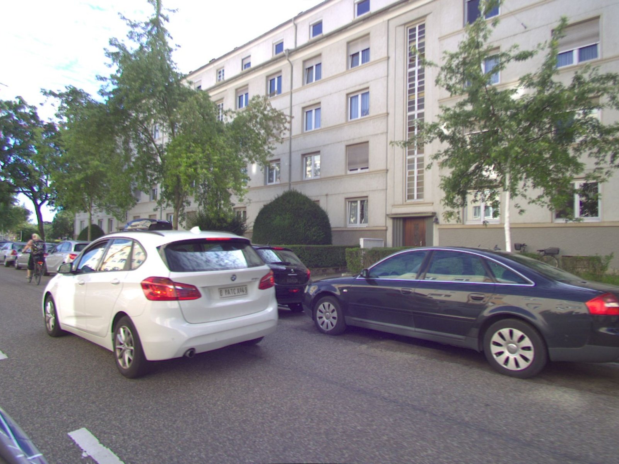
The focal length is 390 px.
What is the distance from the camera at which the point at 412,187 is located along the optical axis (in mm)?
20102

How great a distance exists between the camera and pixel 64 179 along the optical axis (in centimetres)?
2712

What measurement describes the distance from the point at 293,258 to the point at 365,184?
17.9 m

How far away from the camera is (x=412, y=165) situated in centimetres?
2188

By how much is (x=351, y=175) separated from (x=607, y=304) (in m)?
18.7

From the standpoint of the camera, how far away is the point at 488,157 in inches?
359

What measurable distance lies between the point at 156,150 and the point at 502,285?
721 inches

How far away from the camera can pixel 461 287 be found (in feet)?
15.3

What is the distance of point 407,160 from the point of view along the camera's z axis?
20.5 m

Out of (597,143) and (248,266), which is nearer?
(248,266)

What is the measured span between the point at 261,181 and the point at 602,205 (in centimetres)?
1960

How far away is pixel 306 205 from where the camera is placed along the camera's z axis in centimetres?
1798

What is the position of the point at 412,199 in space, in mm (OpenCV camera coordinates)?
(5370, -1651, 20074)

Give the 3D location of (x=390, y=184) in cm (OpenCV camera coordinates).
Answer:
(432, -247, 2055)

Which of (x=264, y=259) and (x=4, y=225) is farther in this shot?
(x=4, y=225)

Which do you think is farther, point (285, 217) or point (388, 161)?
point (388, 161)

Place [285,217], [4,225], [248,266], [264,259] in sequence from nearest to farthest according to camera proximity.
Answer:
[248,266]
[264,259]
[285,217]
[4,225]

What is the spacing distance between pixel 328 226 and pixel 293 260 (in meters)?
14.5

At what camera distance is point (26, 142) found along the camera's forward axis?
31814 mm

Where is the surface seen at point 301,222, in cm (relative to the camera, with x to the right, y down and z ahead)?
(-38, -42, 1733)

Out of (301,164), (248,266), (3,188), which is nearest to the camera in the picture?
(248,266)

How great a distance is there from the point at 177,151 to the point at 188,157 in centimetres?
107

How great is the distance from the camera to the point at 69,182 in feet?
83.0
